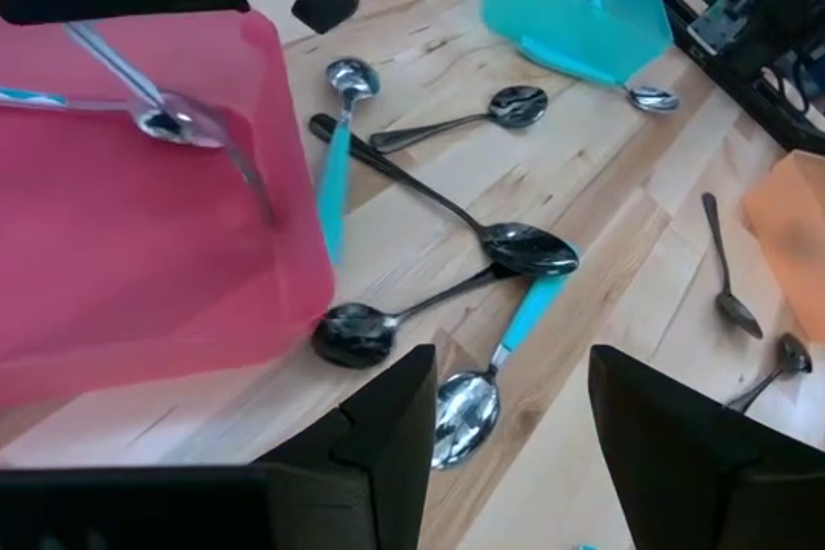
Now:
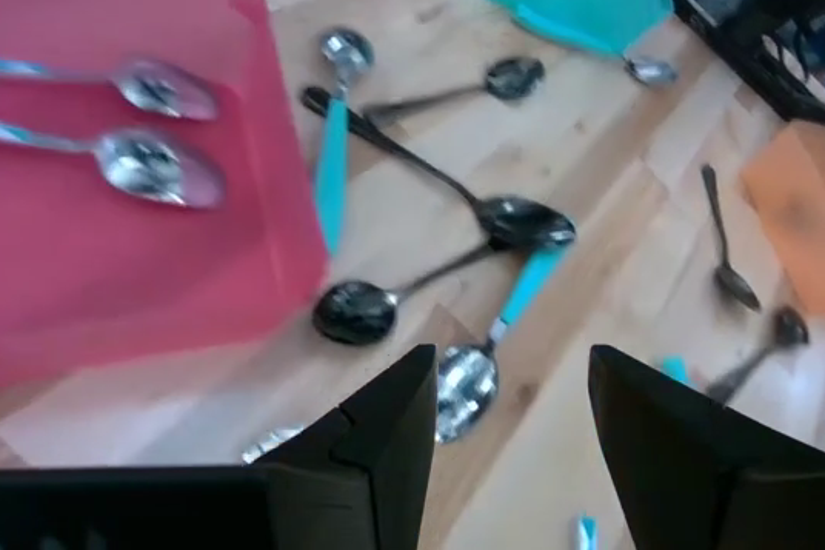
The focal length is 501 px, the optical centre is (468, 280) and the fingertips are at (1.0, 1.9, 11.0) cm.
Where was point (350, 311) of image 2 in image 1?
[347, 333]
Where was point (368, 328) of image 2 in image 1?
[366, 351]
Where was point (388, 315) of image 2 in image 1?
[387, 338]
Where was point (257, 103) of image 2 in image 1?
[266, 131]
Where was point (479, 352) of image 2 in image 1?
[481, 378]
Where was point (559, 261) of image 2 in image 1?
[562, 287]
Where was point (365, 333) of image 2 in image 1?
[363, 355]
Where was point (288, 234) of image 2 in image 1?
[294, 256]
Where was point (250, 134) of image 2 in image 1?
[257, 157]
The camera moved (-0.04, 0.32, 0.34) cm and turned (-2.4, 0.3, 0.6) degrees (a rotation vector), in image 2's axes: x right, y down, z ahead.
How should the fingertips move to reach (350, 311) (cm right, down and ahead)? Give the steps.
Same point in image 1: (347, 333)
Lens distortion: small
Corrected for the turn = (347, 333) rotated by (2.4, -0.3, -0.6) degrees = (345, 313)
Shift in x = 345 − 350 = -5 px, too small to triangulate
Estimated depth ≈ 25.9 cm
Right of the camera = (x − centre x) × depth / focal length = (350 − 468) × 25.9 / 501 = -6.1 cm
Down from the camera = (y − centre y) × depth / focal length = (311 − 280) × 25.9 / 501 = 1.6 cm
From the fingertips = (right, down, depth) − fingertips = (-6.1, 1.6, 25.9) − (1.0, 1.9, 11.0) = (-7.1, -0.3, 14.9) cm
Would the fingertips close on that exact spot? no
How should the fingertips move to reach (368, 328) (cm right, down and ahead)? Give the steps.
Same point in image 1: (366, 351)
Lens distortion: small
Corrected for the turn = (366, 351) rotated by (2.4, -0.3, -0.6) degrees = (364, 331)
Shift in x = 364 − 368 = -4 px, too small to triangulate
Estimated depth ≈ 26.4 cm
Right of the camera = (x − centre x) × depth / focal length = (368 − 468) × 26.4 / 501 = -5.3 cm
Down from the camera = (y − centre y) × depth / focal length = (328 − 280) × 26.4 / 501 = 2.5 cm
From the fingertips = (right, down, depth) − fingertips = (-5.3, 2.5, 26.4) − (1.0, 1.9, 11.0) = (-6.3, 0.6, 15.4) cm
Would the fingertips close on that exact spot? no
